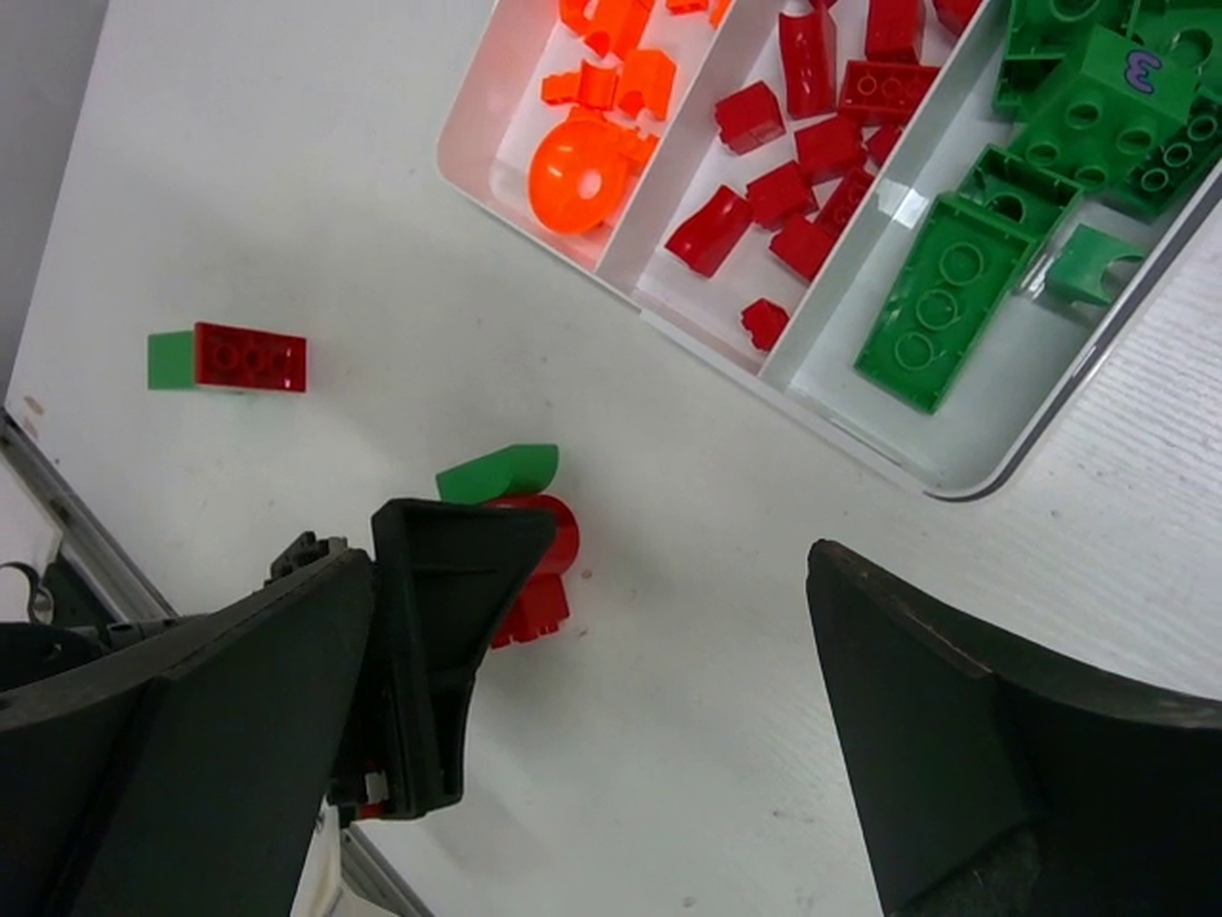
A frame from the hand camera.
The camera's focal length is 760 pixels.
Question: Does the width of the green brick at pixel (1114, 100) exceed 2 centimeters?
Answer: yes

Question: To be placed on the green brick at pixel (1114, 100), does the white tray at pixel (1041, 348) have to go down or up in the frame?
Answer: up

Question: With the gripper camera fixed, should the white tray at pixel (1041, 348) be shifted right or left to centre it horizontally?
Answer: left

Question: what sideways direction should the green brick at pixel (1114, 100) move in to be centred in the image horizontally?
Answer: left

